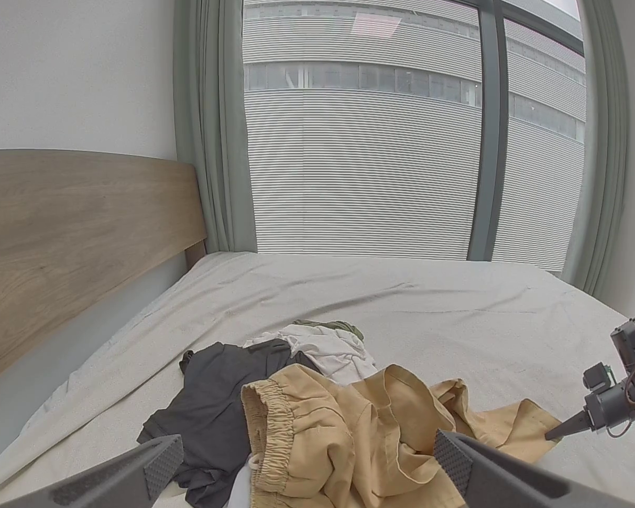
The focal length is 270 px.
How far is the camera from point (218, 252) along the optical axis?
4.609ft

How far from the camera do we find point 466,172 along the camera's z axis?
1.531 metres

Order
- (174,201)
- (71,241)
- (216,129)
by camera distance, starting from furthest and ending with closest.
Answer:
(216,129)
(174,201)
(71,241)

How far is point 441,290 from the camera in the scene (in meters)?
0.960

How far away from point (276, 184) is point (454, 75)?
1231 millimetres

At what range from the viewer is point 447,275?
45.26 inches

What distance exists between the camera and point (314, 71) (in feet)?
4.499

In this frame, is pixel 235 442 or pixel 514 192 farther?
pixel 514 192

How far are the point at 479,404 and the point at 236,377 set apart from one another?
458 millimetres

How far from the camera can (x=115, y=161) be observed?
691 millimetres

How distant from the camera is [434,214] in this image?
62.16 inches

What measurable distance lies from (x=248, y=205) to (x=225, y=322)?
0.819 metres

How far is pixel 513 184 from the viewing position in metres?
1.457

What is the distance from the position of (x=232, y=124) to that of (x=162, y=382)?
1.177 metres

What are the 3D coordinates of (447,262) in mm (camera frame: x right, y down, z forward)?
(688, 30, 1371)

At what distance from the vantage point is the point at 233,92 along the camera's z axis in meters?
1.190

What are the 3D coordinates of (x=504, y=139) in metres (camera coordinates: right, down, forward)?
(1.054, -0.686, 1.350)

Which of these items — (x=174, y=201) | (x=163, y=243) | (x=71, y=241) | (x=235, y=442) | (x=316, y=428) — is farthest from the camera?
(x=174, y=201)

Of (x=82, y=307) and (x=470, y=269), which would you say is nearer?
(x=82, y=307)

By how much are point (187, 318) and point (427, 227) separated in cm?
140.6

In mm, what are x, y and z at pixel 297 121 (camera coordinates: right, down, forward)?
(-99, -725, 1429)

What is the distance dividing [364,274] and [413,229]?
649 mm

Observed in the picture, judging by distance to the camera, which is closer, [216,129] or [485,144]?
[216,129]
